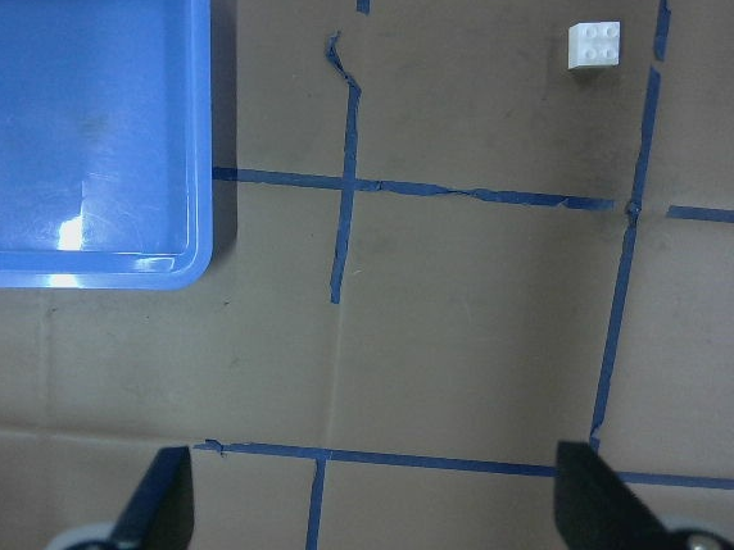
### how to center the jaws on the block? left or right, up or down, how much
18.9 centimeters right, then 17.7 centimeters up.

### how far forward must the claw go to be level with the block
~31.2 centimeters.

